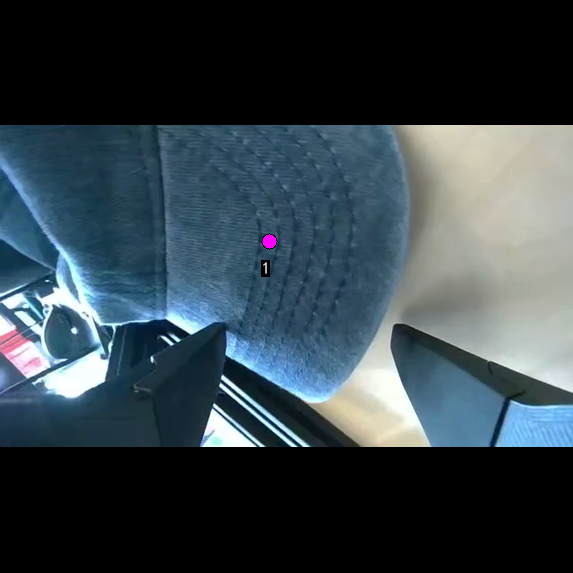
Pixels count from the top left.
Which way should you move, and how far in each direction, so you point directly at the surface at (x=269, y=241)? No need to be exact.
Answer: Left by 17 mm, up by 37 mm
